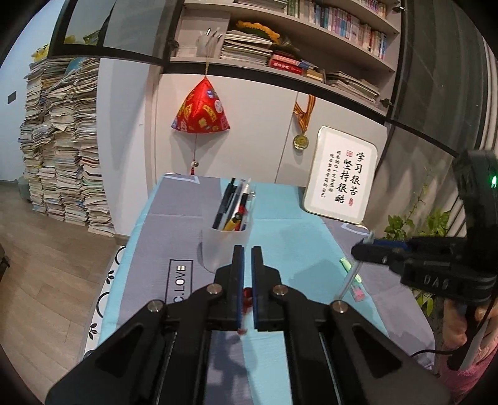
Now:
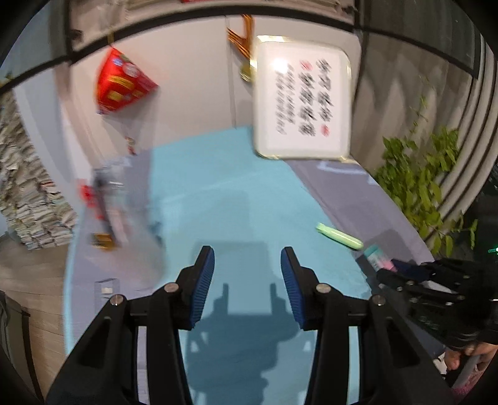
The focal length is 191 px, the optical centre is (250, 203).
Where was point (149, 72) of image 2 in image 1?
[227, 112]
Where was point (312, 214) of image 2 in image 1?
[335, 253]
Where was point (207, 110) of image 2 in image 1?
[259, 162]
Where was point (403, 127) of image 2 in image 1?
[406, 208]
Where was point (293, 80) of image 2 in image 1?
[339, 162]
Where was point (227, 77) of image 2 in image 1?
[283, 140]
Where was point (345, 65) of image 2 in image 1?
[374, 158]
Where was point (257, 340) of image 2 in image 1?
hidden
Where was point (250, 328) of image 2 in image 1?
hidden
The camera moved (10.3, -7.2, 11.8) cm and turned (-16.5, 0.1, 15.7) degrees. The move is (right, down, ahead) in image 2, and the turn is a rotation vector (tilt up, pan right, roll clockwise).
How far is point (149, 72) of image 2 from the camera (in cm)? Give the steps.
Same point in image 1: (227, 112)
Lens distortion: too large to triangulate
Estimated depth ≈ 41.0 cm
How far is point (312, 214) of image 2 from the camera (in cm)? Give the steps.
Same point in image 1: (335, 253)
Lens distortion: too large to triangulate
Estimated depth ≈ 27.0 cm
